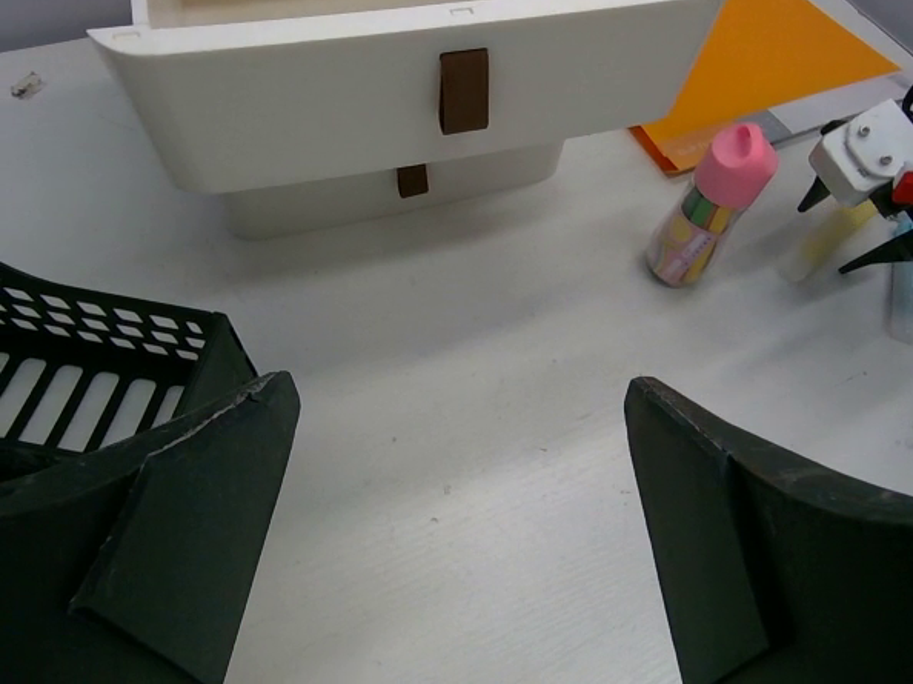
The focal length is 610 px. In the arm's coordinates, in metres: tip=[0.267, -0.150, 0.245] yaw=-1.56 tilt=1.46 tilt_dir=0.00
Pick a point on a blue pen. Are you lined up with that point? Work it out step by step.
Blue pen: pixel (907, 315)
Going straight down, the gripper lands at: (427, 569)
Gap right in the picture ≈ 0.353 m
Gap up in the picture ≈ 0.185 m
Picture right, in the arm's axes = (cos(yaw), sin(yaw)) = (cos(-1.56), sin(-1.56)) = (0.011, -1.000)
Picture up, in the arm's axes = (-sin(yaw), cos(yaw)) = (1.000, 0.011)
Move = gap right × picture right + gap up × picture up = 0.353 × (0.011, -1.000) + 0.185 × (1.000, 0.011) = (0.189, -0.351) m
Goal = tip + move = (0.267, -0.150) + (0.189, -0.351) = (0.456, -0.501) m
Length of the move = √(0.189² + (-0.351)²) = 0.399 m
Lined up (within 0.02 m)? 0.399 ≥ 0.02, so no
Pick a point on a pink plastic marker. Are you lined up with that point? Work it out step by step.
Pink plastic marker: pixel (740, 162)
Going straight down, the gripper lands at: (427, 569)
Gap right in the picture ≈ 0.167 m
Gap up in the picture ≈ 0.204 m
Picture right, in the arm's axes = (cos(yaw), sin(yaw)) = (cos(-1.56), sin(-1.56)) = (0.011, -1.000)
Picture up, in the arm's axes = (-sin(yaw), cos(yaw)) = (1.000, 0.011)
Move = gap right × picture right + gap up × picture up = 0.167 × (0.011, -1.000) + 0.204 × (1.000, 0.011) = (0.206, -0.165) m
Goal = tip + move = (0.267, -0.150) + (0.206, -0.165) = (0.473, -0.315) m
Length of the move = √(0.206² + (-0.165)²) = 0.264 m
Lined up (within 0.02 m)? 0.264 ≥ 0.02, so no
